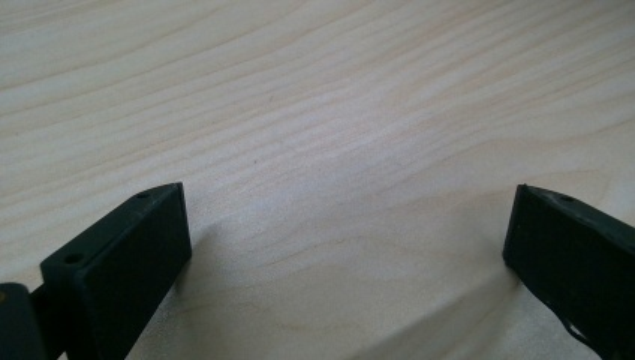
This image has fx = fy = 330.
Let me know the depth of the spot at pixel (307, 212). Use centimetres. 10.3
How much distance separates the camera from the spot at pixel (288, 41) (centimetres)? 13.7
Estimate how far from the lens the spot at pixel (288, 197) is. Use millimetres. 106
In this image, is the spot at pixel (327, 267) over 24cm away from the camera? No
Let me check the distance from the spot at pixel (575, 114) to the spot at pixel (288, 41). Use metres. 0.115
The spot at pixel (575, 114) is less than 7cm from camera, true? No
